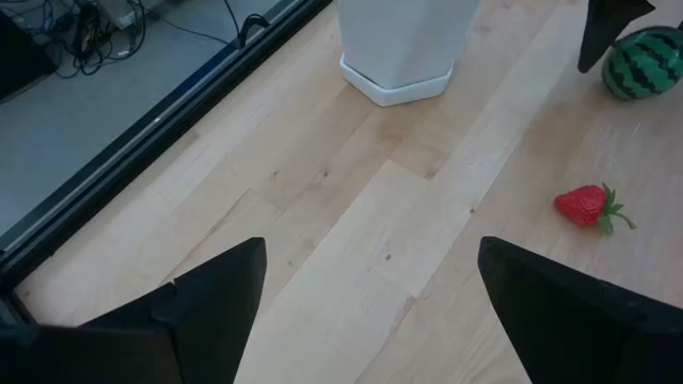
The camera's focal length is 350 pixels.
Question: State whether the green striped toy watermelon appears left or right of the gripper.
Answer: right

Question: For the hand to aim right at the green striped toy watermelon, up or down according to its camera?
Answer: up

Question: Tell me the sideways offset of the small strawberry relative to the end effector. Report lengths in cm. Leave out the unit. Positive means right.
Answer: 18.3

